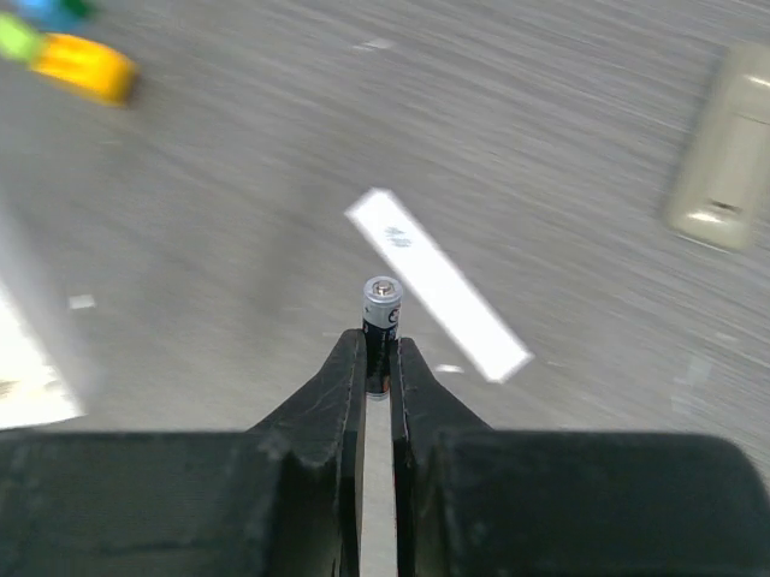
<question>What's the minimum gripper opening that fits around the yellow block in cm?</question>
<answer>4</answer>
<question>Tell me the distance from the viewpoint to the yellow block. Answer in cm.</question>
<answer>38</answer>
